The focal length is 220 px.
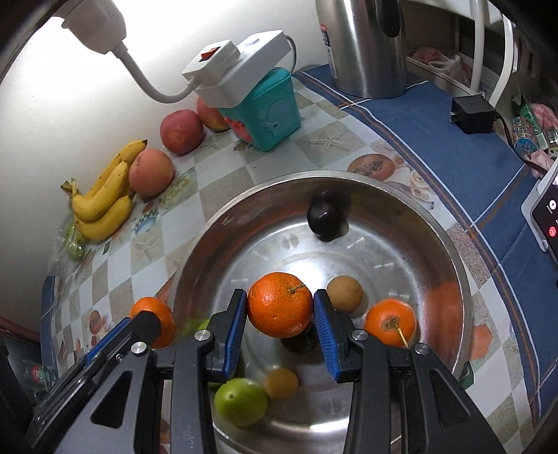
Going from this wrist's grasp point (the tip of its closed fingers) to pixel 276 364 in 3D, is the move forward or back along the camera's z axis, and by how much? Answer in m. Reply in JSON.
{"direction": "forward", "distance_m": 0.022}

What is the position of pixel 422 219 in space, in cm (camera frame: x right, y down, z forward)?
(10.4, -1.5, 12.8)

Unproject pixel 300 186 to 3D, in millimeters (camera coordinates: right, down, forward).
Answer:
(19, -45, 175)

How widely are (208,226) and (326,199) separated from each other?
10.5cm

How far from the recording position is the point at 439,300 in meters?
0.117

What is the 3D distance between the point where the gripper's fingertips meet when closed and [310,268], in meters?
0.054

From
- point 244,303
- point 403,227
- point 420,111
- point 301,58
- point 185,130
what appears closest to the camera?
point 244,303

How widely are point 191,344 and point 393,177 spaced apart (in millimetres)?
209

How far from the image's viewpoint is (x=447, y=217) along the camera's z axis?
5.89 inches

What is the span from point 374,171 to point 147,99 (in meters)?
0.383

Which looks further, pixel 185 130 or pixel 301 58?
pixel 301 58

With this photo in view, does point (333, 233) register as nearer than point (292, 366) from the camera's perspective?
No

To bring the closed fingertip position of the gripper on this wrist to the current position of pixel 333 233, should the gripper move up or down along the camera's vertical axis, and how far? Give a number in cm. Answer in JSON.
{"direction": "up", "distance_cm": 4.2}

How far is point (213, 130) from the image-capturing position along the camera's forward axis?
31.3 centimetres

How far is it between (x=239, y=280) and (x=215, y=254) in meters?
0.033

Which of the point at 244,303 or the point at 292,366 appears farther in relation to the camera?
the point at 292,366

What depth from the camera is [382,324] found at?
115mm

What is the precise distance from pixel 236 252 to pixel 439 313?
0.585 ft

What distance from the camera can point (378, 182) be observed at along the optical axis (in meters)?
0.149

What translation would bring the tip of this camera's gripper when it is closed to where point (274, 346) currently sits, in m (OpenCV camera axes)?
(-0.004, 0.049, 0.028)

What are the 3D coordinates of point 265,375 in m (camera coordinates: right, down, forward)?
(-0.010, 0.109, 0.149)

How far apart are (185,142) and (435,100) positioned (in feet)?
1.305

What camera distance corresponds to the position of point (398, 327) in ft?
0.354

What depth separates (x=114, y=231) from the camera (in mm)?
294

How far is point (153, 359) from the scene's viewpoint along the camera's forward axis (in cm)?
6.3

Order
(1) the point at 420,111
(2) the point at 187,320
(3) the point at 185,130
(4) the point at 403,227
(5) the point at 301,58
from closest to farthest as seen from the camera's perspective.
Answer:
(4) the point at 403,227 < (2) the point at 187,320 < (1) the point at 420,111 < (3) the point at 185,130 < (5) the point at 301,58

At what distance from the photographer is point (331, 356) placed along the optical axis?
74 millimetres
